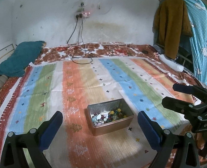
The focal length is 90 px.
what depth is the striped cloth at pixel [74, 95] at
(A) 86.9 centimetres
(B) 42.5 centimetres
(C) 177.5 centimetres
B

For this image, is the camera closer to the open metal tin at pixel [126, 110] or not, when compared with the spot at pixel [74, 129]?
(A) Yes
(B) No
B

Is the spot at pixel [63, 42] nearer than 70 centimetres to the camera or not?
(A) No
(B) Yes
A

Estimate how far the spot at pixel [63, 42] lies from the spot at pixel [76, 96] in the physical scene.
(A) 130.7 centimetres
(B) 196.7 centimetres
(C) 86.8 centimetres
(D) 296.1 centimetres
C

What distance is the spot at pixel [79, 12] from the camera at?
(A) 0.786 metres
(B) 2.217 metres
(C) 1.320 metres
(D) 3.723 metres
A

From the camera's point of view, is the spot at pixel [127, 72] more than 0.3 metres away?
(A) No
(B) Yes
B

